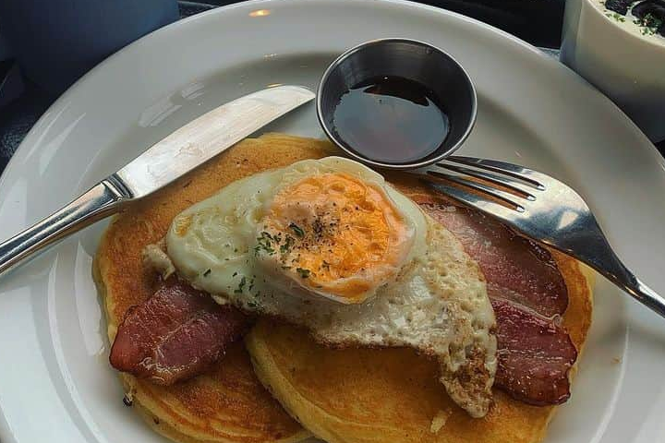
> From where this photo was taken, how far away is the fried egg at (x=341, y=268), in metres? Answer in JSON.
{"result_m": 0.372}
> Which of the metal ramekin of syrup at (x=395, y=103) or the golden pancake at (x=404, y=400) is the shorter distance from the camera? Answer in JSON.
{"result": "golden pancake"}
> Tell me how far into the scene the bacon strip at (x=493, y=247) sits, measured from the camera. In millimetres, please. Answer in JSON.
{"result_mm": 404}
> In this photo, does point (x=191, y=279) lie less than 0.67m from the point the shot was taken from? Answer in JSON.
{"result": true}
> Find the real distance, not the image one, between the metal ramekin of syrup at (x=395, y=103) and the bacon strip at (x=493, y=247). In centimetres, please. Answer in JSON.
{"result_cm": 7.9}
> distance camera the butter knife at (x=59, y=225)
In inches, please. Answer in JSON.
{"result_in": 16.0}
